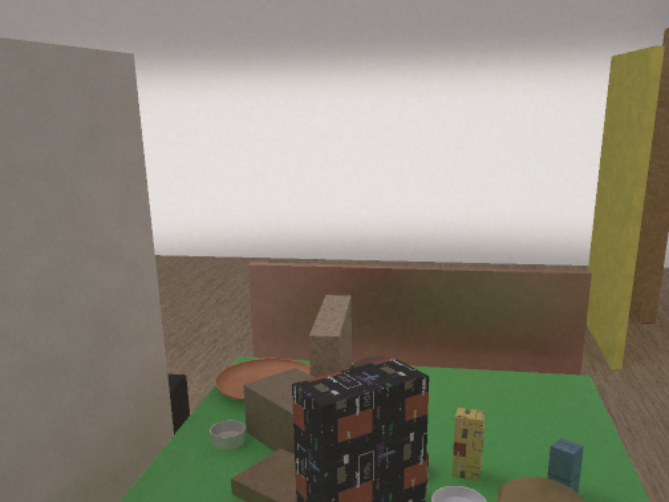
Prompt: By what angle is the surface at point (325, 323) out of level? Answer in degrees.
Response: 0°

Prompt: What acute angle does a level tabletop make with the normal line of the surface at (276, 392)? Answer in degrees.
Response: 90°

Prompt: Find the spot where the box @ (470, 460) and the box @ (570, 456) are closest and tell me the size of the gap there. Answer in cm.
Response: 7.3 centimetres

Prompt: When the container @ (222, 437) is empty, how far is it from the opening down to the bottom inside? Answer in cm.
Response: 1.4 centimetres

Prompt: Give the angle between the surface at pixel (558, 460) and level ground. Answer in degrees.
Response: 90°

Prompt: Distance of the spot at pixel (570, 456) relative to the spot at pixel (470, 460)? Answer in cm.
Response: 10.8 centimetres

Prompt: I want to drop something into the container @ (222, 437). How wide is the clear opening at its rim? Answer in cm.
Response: 4.3 centimetres

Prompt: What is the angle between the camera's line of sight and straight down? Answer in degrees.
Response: 77°

